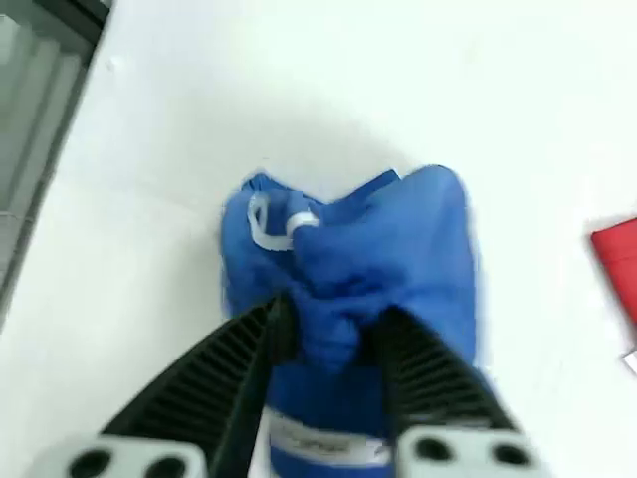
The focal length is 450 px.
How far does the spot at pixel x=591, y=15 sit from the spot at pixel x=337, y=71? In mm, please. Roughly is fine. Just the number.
157
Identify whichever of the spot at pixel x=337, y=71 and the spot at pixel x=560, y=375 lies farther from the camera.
spot at pixel x=337, y=71
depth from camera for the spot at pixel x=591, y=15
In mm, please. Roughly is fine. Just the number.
269
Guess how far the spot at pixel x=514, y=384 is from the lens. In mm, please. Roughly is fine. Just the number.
262
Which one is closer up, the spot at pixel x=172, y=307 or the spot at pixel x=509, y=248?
spot at pixel x=509, y=248
